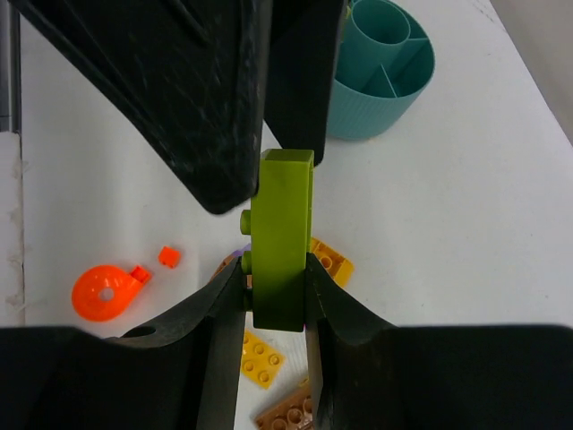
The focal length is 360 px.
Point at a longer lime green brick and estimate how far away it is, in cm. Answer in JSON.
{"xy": [277, 221], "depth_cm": 12.1}
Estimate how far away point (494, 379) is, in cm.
3.1
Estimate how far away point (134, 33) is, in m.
0.072
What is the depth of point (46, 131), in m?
0.354
